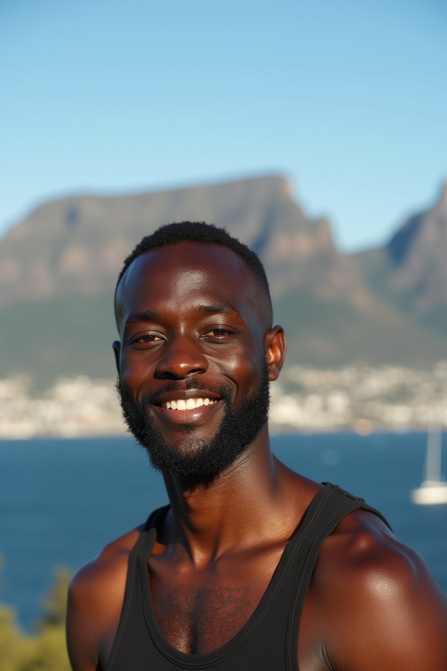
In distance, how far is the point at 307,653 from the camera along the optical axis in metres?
2.20

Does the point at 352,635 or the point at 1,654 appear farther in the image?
the point at 1,654

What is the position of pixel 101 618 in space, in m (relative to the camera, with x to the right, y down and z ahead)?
(-0.41, 0.94, 2.80)

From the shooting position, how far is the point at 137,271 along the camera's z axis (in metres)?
2.79

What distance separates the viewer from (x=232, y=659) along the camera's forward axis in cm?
225

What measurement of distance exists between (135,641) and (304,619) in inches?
22.9

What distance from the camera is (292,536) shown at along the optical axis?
2537mm

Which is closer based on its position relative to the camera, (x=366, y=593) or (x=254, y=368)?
(x=366, y=593)

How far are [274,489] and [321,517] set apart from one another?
29 cm

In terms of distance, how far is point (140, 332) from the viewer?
2697mm

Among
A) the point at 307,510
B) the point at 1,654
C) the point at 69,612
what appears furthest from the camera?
the point at 1,654

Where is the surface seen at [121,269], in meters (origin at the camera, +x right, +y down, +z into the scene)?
(-0.37, -0.24, 3.05)

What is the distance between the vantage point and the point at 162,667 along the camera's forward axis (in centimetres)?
238

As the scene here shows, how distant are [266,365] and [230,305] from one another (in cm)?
26

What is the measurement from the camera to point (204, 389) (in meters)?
2.58

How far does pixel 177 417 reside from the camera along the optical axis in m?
2.60

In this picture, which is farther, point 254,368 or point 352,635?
point 254,368

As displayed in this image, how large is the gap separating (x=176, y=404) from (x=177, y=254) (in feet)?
1.63

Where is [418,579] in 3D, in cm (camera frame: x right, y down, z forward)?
(49, 61, 212)

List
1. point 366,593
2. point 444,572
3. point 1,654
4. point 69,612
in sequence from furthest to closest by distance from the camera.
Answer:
point 444,572 > point 1,654 > point 69,612 > point 366,593

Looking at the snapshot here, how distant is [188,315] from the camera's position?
2625 millimetres

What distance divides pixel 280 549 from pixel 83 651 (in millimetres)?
823

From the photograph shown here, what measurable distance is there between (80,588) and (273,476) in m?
0.81
